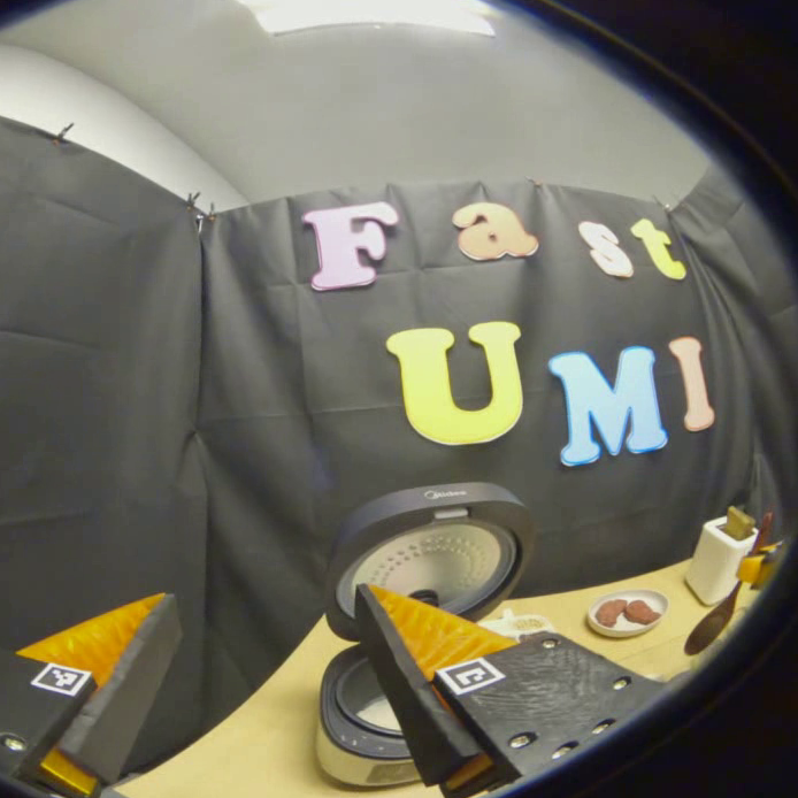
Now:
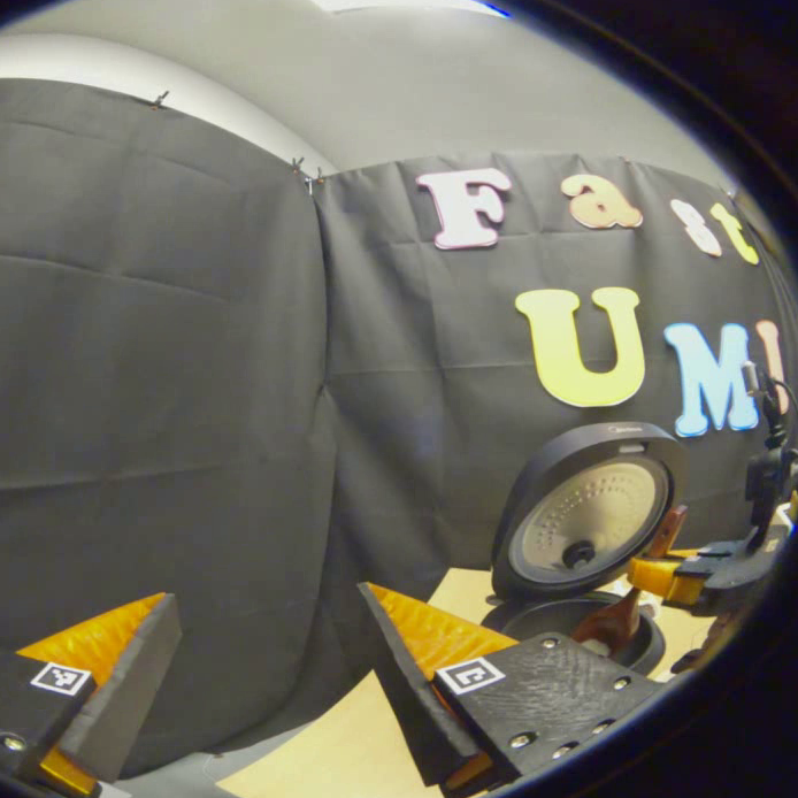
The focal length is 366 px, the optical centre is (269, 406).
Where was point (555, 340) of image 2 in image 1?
[426, 381]
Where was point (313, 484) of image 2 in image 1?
[187, 526]
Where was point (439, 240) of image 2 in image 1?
[315, 281]
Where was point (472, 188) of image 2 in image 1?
[357, 224]
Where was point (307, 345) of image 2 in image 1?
[178, 390]
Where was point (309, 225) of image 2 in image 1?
[192, 267]
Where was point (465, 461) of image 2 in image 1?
[335, 501]
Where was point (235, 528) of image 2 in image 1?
[107, 570]
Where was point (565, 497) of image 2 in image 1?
[391, 556]
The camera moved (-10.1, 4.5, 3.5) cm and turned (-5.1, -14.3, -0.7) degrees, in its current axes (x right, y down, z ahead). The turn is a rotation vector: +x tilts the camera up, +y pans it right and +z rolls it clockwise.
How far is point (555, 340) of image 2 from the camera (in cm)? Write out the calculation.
In image 1: (426, 381)
Lens distortion: too large to triangulate
Depth ≈ 66.4 cm
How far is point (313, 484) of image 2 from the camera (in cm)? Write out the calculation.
In image 1: (187, 526)
Lens distortion: too large to triangulate
Depth ≈ 92.5 cm
